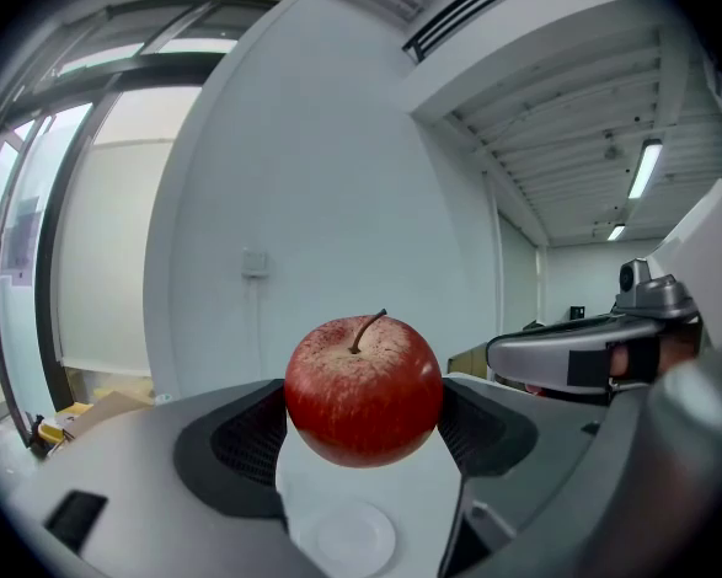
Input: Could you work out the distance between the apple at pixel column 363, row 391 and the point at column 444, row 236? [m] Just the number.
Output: 1.176
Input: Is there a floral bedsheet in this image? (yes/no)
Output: No
